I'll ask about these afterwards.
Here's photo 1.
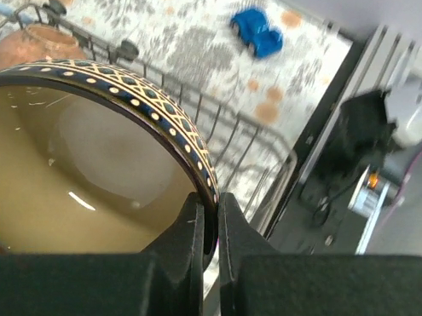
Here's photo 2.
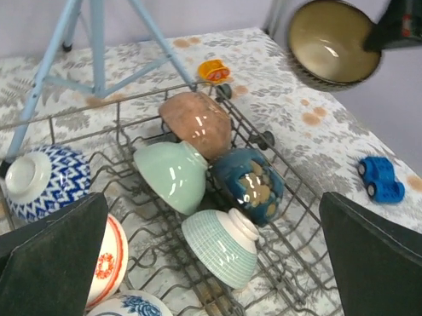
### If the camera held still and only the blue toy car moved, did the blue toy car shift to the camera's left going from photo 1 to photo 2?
no

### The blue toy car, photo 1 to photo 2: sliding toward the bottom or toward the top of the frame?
toward the bottom

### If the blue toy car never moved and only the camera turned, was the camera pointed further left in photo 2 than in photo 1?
yes

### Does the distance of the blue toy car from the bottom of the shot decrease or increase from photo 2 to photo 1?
increase

